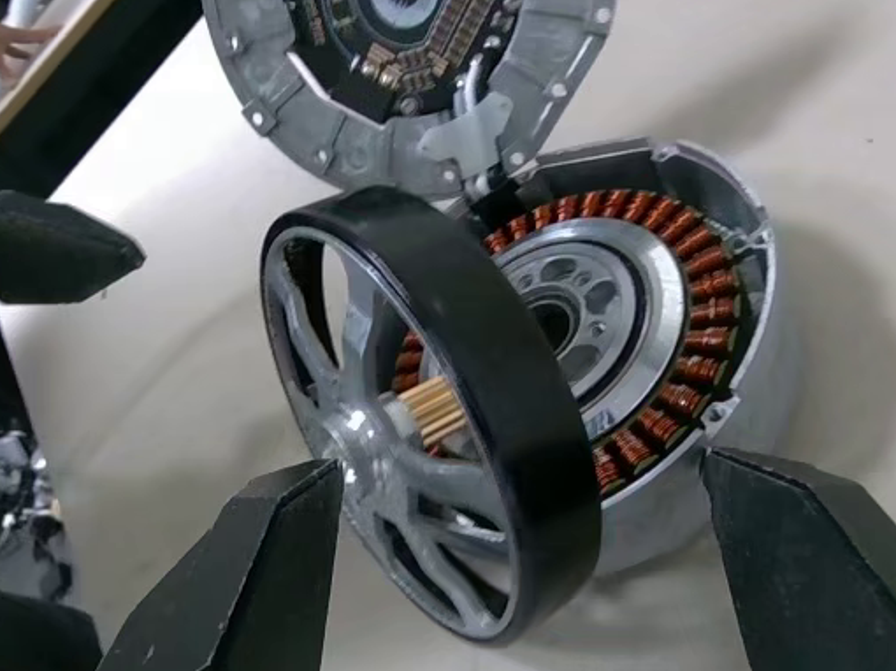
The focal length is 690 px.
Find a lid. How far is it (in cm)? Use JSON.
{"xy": [406, 85], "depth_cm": 16.0}
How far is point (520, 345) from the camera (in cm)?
8.9
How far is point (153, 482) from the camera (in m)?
0.254
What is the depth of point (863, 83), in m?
0.162
